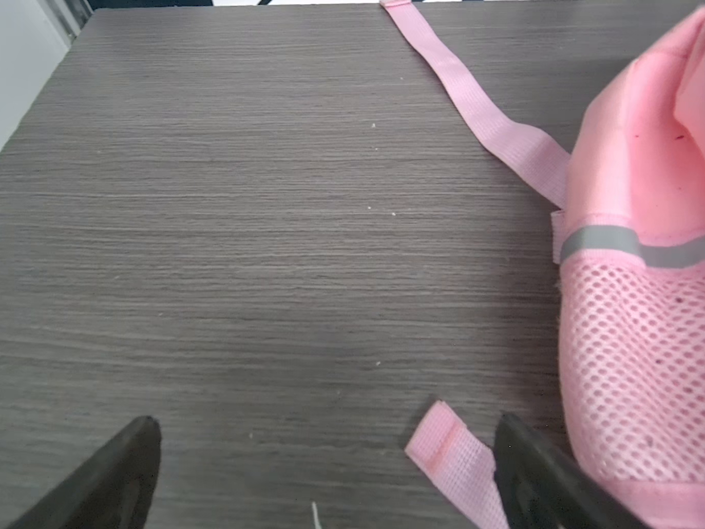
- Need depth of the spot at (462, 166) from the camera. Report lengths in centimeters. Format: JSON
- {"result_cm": 22.8}
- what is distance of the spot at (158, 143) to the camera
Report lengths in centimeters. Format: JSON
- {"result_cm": 23.8}
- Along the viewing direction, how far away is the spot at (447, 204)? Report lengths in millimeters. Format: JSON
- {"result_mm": 214}
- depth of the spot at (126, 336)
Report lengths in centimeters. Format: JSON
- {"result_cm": 17.1}
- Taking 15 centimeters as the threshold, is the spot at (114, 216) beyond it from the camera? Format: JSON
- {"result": true}
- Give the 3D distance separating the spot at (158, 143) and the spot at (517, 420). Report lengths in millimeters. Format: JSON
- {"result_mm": 264}
